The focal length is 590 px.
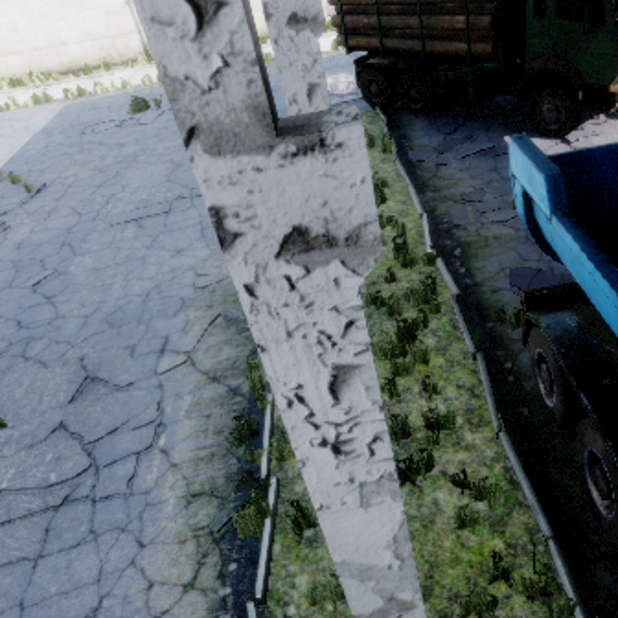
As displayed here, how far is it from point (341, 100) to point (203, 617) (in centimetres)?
1678

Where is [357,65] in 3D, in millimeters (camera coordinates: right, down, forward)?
(1552, -7298, 17724)

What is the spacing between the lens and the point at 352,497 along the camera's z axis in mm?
3989

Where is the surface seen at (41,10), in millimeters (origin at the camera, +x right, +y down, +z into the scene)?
(-11975, -13683, 29311)

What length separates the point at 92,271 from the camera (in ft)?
42.7

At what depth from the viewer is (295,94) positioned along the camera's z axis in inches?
328

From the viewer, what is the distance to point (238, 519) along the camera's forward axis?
268 inches

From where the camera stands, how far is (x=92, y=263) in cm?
1329

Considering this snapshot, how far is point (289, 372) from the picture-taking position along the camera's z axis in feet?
10.9

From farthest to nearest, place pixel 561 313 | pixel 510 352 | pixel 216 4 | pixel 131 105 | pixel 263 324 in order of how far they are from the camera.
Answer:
1. pixel 131 105
2. pixel 510 352
3. pixel 561 313
4. pixel 263 324
5. pixel 216 4

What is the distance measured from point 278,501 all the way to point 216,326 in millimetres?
4018

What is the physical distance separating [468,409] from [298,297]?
513 centimetres

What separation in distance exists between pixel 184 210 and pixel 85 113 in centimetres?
1162

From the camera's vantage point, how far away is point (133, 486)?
309 inches

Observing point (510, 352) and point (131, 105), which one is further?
point (131, 105)

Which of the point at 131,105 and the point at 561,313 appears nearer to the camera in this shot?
the point at 561,313

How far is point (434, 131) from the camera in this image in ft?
51.5

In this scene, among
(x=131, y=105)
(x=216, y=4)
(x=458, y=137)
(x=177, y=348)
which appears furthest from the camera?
(x=131, y=105)

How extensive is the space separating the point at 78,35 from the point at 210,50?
31670 millimetres

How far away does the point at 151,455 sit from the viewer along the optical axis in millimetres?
8216

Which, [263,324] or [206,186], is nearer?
[206,186]

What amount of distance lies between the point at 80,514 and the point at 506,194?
31.5 ft

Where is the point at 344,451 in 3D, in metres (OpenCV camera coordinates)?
(0.24, 0.91, 3.73)
